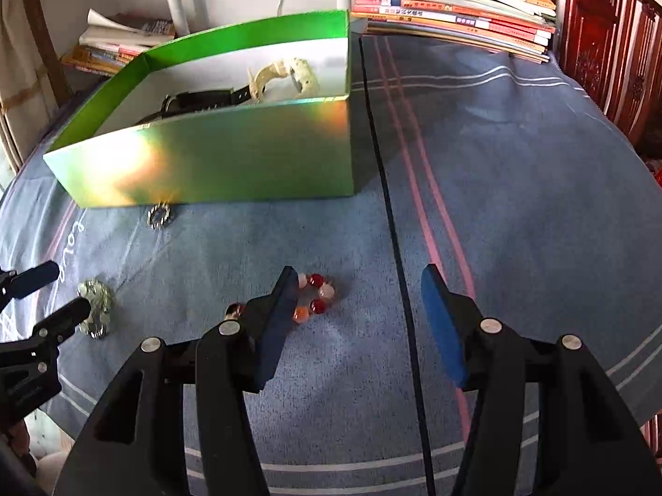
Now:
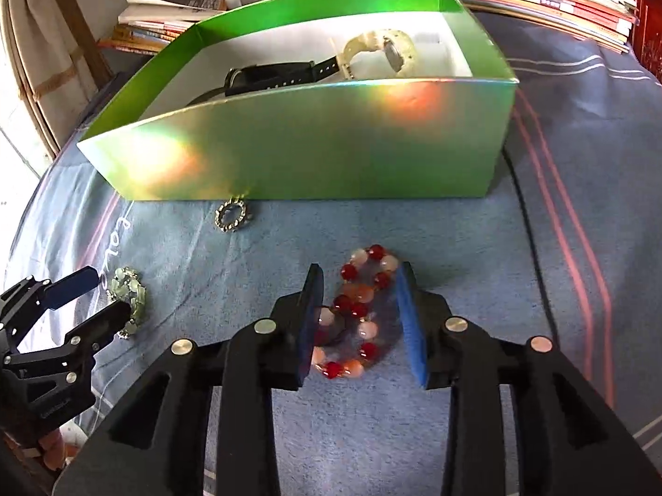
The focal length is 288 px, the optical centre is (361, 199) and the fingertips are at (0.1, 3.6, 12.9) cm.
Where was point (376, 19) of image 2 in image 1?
[291, 47]
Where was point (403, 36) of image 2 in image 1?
[303, 64]
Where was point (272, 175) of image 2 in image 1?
[194, 183]
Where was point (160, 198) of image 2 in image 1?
[108, 204]
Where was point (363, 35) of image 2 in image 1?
[273, 65]
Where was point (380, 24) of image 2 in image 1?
[293, 52]
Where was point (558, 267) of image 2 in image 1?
[418, 252]
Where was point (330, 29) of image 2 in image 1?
[252, 57]
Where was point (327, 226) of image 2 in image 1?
[232, 224]
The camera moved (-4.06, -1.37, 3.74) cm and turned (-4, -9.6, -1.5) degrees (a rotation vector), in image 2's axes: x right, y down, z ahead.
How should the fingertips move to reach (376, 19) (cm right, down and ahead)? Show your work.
Match in image 1: (291, 47)
Lens distortion: too large to triangulate
Depth by eye ≈ 24.5 cm
Right of the camera ≈ 1.4 cm
Down from the camera ≈ -17.9 cm
Offset = (right, down, depth) − fingertips = (1.4, -17.9, 24.5) − (0.1, 3.6, 12.9) = (1.3, -21.5, 11.6) cm
Between the fingers? no
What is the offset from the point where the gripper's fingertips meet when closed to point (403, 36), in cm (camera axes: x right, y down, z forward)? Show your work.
Match in image 1: (303, 64)
Lens distortion: too large to triangulate
Depth by eye ≈ 18.9 cm
Right of the camera ≈ 3.1 cm
Down from the camera ≈ -12.2 cm
Offset = (right, down, depth) − fingertips = (3.1, -12.2, 18.9) − (0.1, 3.6, 12.9) = (3.0, -15.8, 6.0) cm
Between the fingers? no
